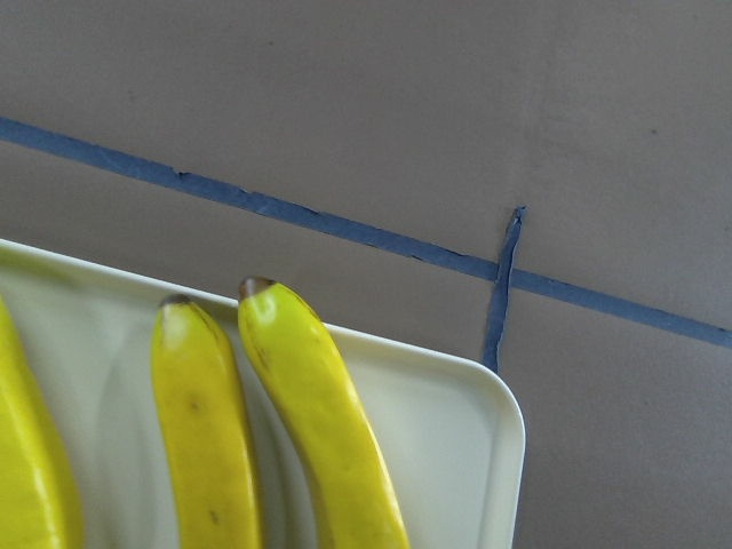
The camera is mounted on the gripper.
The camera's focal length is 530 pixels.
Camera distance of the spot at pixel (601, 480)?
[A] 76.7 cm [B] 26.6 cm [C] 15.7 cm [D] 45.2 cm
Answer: B
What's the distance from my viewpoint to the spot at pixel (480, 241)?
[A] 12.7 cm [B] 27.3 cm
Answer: B
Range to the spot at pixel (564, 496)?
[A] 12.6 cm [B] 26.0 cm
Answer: B
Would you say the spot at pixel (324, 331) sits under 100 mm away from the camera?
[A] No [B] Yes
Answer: A
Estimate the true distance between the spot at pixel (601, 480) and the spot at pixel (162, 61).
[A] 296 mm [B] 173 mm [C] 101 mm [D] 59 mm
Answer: A
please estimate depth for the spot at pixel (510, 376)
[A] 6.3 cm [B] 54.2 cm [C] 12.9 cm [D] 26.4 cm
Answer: D
